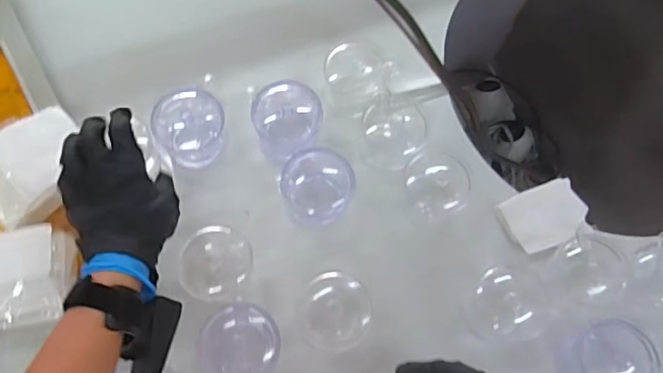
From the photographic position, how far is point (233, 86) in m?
0.69

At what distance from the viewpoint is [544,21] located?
126.2 cm

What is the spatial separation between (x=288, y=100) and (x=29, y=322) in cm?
37.2

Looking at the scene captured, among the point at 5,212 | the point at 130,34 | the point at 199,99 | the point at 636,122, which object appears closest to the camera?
the point at 5,212

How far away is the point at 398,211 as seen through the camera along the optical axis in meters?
0.64

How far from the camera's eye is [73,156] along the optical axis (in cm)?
47.8

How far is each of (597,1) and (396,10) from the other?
2.302 feet

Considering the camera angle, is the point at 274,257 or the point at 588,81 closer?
the point at 274,257

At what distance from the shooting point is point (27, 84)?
0.63 metres

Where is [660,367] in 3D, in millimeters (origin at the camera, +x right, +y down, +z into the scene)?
(341, 187, 558)

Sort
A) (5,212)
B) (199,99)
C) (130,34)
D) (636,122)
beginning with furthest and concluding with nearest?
(636,122)
(130,34)
(199,99)
(5,212)

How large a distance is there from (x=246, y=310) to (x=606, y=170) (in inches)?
39.77

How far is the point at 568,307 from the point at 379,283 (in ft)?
0.69

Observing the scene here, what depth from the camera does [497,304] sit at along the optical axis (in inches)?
23.44

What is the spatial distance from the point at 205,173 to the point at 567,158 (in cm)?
100.8

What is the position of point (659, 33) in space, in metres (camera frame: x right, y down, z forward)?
(0.605, -0.283, 0.993)

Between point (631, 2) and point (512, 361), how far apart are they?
792mm

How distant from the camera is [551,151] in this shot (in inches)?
54.39

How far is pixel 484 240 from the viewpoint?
0.62 meters

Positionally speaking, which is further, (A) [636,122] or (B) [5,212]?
(A) [636,122]

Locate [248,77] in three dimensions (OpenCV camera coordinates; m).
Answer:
(-0.110, -0.143, 0.695)

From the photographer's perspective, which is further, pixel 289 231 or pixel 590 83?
pixel 590 83

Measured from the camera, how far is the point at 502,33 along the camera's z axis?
1.37m
